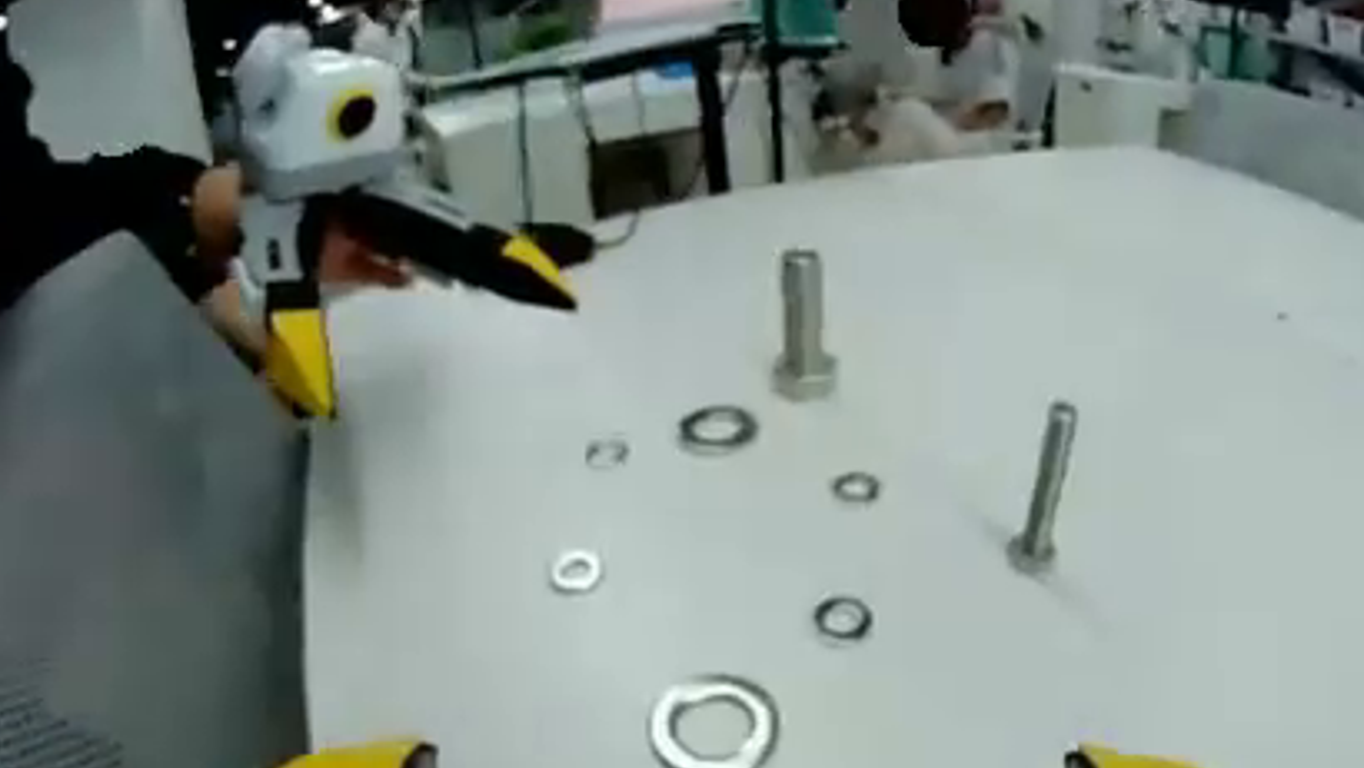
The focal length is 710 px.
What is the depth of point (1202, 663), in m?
0.17
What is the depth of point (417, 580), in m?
0.24
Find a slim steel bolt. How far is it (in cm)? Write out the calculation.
Pixel: (806, 370)
Opposite edges: (805, 251), (805, 397)
Size in the image = 397 - 251 = 146 px
True size: about 6.7 cm
Distance = focal length * true size / size in the image = 710 * 6.7 / 146 = 32.6 cm
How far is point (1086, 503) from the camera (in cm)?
24.4
